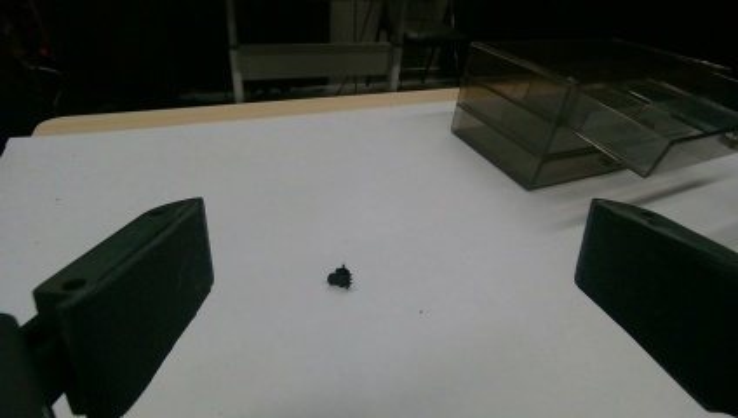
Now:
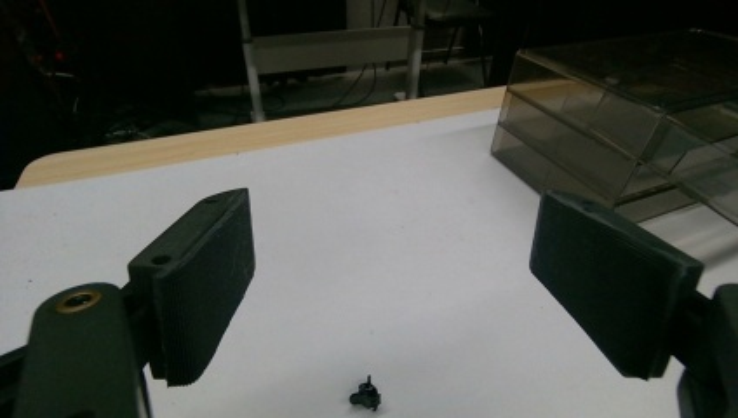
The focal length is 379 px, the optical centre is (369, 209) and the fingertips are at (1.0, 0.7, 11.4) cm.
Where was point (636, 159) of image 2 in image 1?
[555, 121]
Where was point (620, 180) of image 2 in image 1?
[544, 139]
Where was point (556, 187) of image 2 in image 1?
[503, 154]
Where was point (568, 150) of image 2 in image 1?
[509, 121]
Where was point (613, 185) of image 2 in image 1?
[541, 145]
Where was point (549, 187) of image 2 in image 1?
[497, 155]
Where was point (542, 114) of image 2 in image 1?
[489, 92]
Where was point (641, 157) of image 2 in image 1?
[558, 120]
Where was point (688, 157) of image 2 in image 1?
[592, 118]
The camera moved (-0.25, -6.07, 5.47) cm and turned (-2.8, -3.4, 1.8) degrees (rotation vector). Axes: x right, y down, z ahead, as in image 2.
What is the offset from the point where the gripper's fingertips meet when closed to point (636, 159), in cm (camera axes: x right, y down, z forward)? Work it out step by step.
Match in image 1: (555, 121)
Lens distortion: small
Corrected for the turn = (555, 121) rotated by (2.8, 3.4, -1.8) degrees = (583, 92)
Parallax in y = 92 - 159 = -67 px
Pixels from centre = 92 - 209 = -117 px
Depth = (focal length · move down - pixels from centre · move ahead) / parallax = (379 · (-6.07) - (-117) · 5.47) / (-67) = (-2300.53 - (-639.99)) / (-67) = -1660.54 / (-67) = 24.8 cm
Right of the camera ≈ 17.7 cm
Down from the camera ≈ -3.3 cm
Offset = (right, down, depth) - fingertips = (17.7, -3.3, 24.8) - (1.0, 0.7, 11.4) = (16.7, -4.0, 13.4) cm
Between the fingers? no
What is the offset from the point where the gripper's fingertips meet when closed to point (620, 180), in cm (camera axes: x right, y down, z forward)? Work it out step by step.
Match in image 1: (544, 139)
Lens distortion: small
Corrected for the turn = (544, 139) rotated by (2.8, 3.4, -1.8) degrees = (571, 111)
Parallax in y = 111 - 180 = -69 px
Pixels from centre = 111 - 209 = -98 px
Depth = (focal length · move down - pixels from centre · move ahead) / parallax = (379 · (-6.07) - (-98) · 5.47) / (-69) = (-2300.53 - (-536.06)) / (-69) = -1764.47 / (-69) = 25.6 cm
Right of the camera ≈ 17.2 cm
Down from the camera ≈ -2.0 cm
Offset = (right, down, depth) - fingertips = (17.2, -2.0, 25.6) - (1.0, 0.7, 11.4) = (16.2, -2.7, 14.2) cm
Between the fingers? no
